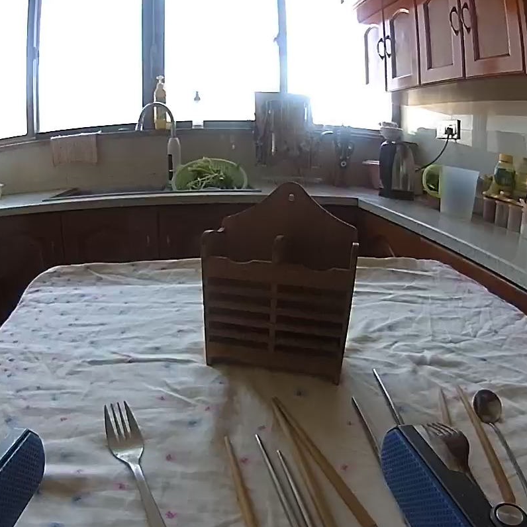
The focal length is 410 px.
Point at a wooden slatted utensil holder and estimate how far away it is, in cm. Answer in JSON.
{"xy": [276, 299], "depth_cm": 38.8}
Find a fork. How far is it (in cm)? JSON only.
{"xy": [147, 495], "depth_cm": 26.4}
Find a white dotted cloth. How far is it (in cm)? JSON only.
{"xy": [98, 353], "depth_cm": 45.4}
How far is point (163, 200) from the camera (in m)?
1.37
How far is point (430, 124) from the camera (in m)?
1.67
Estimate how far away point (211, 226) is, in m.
1.43
